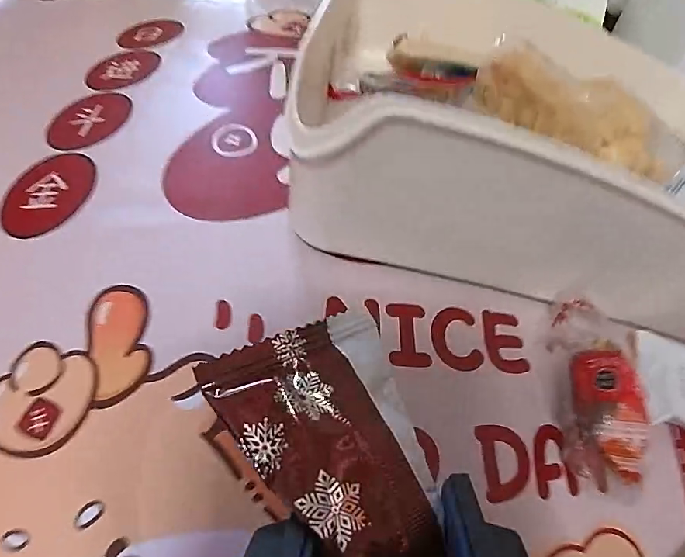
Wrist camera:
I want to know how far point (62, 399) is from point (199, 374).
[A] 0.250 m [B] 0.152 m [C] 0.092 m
C
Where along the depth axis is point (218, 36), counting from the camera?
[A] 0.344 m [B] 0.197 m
A
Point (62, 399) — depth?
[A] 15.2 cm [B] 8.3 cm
A
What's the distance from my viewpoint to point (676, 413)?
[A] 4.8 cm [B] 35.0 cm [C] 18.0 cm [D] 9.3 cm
C
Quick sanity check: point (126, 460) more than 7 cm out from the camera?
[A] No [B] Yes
B
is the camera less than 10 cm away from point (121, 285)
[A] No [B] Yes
A
